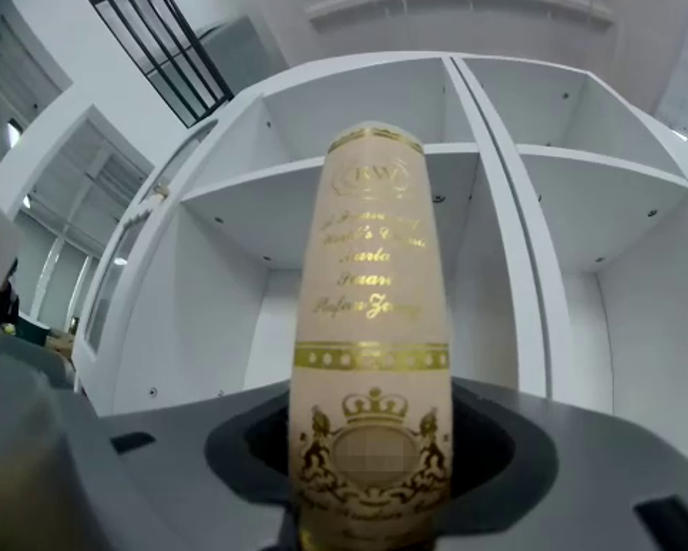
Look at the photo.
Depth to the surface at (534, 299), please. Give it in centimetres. The surface at (534, 299) sits about 8.8 centimetres away.
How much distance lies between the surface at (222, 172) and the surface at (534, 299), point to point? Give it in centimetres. approx 45.9 centimetres
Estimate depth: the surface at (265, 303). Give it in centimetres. Somewhere near 45.7 centimetres.
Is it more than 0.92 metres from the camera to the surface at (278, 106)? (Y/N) N.
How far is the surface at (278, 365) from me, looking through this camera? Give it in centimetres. The depth is 39.1 centimetres.
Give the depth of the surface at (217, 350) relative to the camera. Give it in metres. Approximately 0.350 metres.
